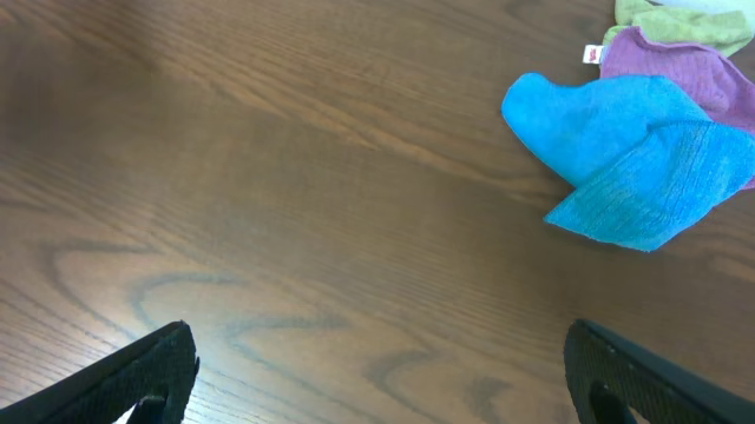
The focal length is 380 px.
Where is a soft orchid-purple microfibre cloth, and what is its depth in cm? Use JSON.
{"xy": [690, 63], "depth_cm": 41.2}
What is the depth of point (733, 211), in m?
0.419
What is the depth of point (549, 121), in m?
0.414
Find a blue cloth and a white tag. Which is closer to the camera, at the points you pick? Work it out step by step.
Blue cloth: at (654, 163), depth ~ 37.5 cm
White tag: at (593, 51), depth ~ 45.4 cm
Compare the depths: 37.5 < 45.4
Closer to the camera: blue cloth
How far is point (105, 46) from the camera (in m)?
0.439
